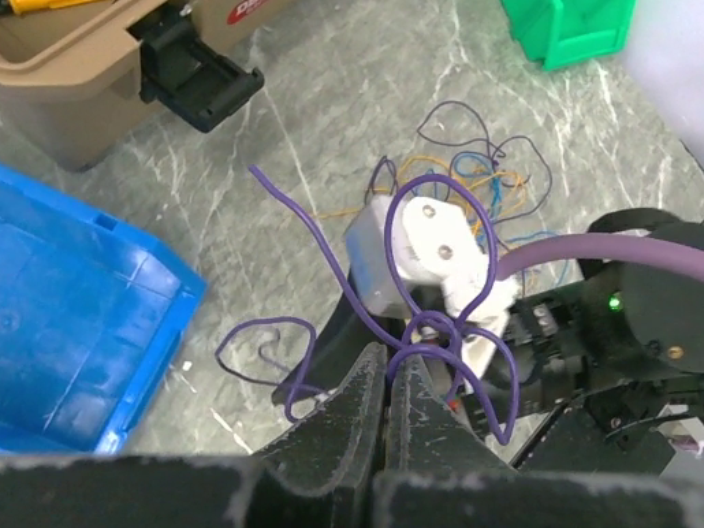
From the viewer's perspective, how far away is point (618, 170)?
645mm

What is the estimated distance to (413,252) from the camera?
203 mm

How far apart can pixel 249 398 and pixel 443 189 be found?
0.261m

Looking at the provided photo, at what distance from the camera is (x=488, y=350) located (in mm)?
252

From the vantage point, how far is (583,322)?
0.828 feet

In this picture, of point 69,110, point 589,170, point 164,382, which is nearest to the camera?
point 69,110

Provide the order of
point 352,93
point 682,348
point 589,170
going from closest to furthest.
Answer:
point 682,348 → point 352,93 → point 589,170

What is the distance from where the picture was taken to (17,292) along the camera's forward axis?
45.5 cm

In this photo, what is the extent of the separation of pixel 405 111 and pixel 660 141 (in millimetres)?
329

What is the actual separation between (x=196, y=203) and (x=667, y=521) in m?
0.504

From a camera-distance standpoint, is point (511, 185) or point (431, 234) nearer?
point (431, 234)

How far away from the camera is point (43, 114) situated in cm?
38.5

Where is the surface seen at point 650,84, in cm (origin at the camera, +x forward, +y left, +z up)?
(71.4, -37.8, 22.8)

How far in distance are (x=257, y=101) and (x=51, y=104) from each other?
0.671ft

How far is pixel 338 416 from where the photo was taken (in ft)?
0.313

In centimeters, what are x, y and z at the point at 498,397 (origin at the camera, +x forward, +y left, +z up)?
(25.8, -6.6, -6.0)

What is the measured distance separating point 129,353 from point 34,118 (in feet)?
0.573

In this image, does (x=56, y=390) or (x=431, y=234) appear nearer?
(x=431, y=234)

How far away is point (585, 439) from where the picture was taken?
547 millimetres

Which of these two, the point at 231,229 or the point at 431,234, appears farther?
the point at 231,229

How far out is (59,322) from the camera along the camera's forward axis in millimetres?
457

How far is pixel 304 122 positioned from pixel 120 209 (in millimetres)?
175

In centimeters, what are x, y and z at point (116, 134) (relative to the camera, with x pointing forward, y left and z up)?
(48.7, 18.1, 10.0)
